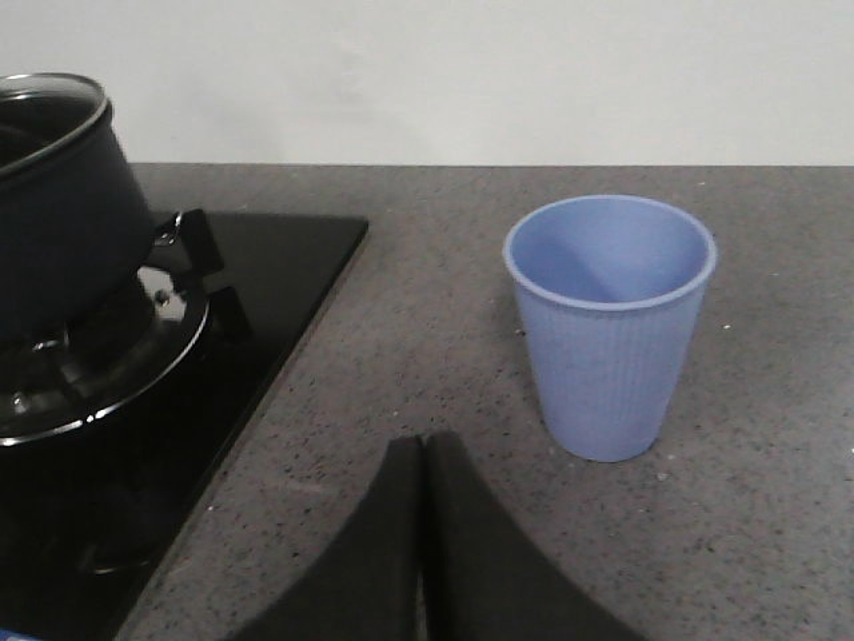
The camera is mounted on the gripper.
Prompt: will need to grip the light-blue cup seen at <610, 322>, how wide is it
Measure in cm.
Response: roughly 7.6 cm

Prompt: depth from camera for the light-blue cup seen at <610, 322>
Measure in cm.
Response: roughly 24.2 cm

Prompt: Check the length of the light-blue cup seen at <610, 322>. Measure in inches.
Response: roughly 4.6 in

